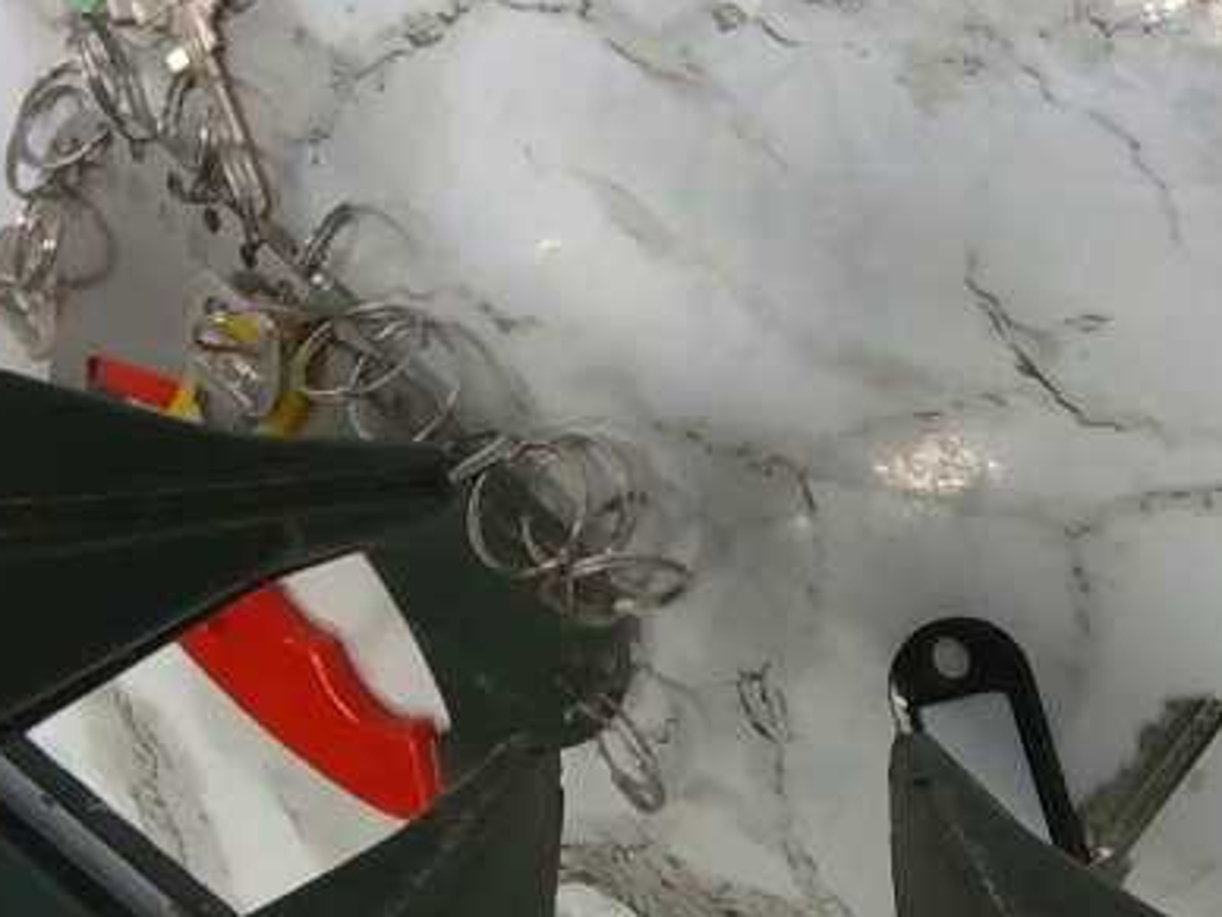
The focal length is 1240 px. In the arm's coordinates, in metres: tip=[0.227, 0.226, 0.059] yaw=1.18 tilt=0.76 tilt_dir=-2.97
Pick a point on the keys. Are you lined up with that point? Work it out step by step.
Keys: at (228, 310)
Spot straight below the gripper: (868, 660)
Error right in the image: about -0.116 m
Error up in the image: about 0.053 m
Image right, in the arm's axes = (cos(yaw), sin(yaw)) = (cos(1.18), sin(1.18)) = (0.381, 0.925)
Image up, in the arm's axes = (-sin(yaw), cos(yaw)) = (-0.925, 0.381)
Move = error right * image right + error up * image up = -0.116 * (0.381, 0.925) + 0.053 * (-0.925, 0.381) = (-0.093, -0.087) m
New position = tip + move = (0.227, 0.226) + (-0.093, -0.087) = (0.134, 0.139) m
Distance to move = sqrt((-0.093)^2 + (-0.087)^2) = 0.127 m
Lined up (within 0.02 m)? 0.127 >= 0.02, so no
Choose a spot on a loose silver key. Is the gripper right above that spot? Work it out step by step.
Loose silver key: at (1163, 773)
Spot straight below the gripper: (868, 660)
Error right in the image: about 0.045 m
Error up in the image: about -0.012 m
Image right, in the arm's axes = (cos(yaw), sin(yaw)) = (cos(1.18), sin(1.18)) = (0.381, 0.925)
Image up, in the arm's axes = (-sin(yaw), cos(yaw)) = (-0.925, 0.381)
Move = error right * image right + error up * image up = 0.045 * (0.381, 0.925) + (-0.012) * (-0.925, 0.381) = (0.028, 0.037) m
New position = tip + move = (0.227, 0.226) + (0.028, 0.037) = (0.255, 0.263) m
Distance to move = sqrt(0.028^2 + 0.037^2) = 0.046 m
Lined up (within 0.02 m)? 0.046 >= 0.02, so no
